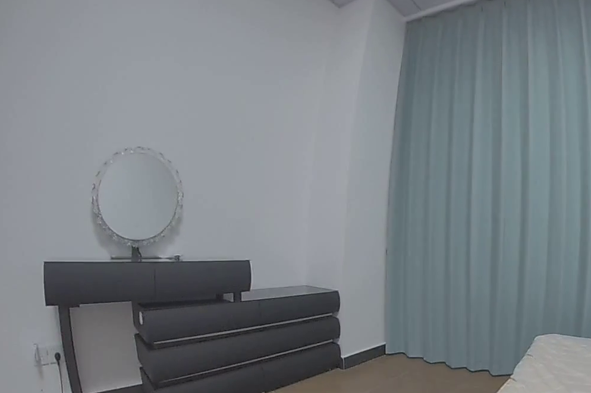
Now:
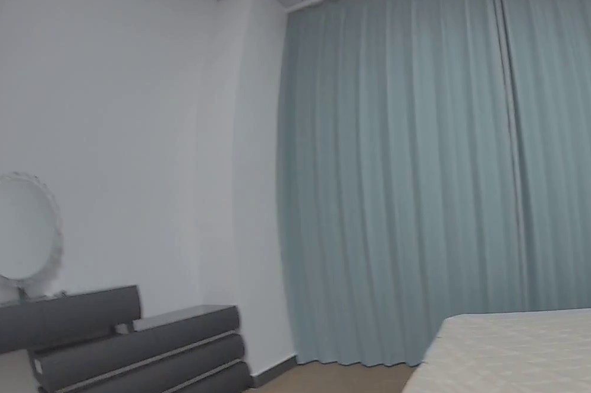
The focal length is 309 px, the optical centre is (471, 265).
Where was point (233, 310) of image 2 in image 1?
[335, 295]
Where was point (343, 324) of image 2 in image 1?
[435, 323]
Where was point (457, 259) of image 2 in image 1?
[556, 277]
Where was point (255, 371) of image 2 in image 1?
[344, 353]
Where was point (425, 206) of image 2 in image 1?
[530, 220]
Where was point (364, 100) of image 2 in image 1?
[478, 110]
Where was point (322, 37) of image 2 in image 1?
[439, 46]
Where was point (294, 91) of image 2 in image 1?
[411, 96]
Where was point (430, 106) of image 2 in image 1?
[543, 120]
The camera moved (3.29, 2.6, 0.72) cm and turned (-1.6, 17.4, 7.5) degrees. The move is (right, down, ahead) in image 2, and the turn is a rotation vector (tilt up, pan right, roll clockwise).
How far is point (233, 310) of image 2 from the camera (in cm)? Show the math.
Match in image 1: (335, 295)
Lens distortion: too large to triangulate
Estimated depth ≈ 159.0 cm
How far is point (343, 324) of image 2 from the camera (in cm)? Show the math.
Match in image 1: (435, 323)
Lens distortion: too large to triangulate
Estimated depth ≈ 203.9 cm
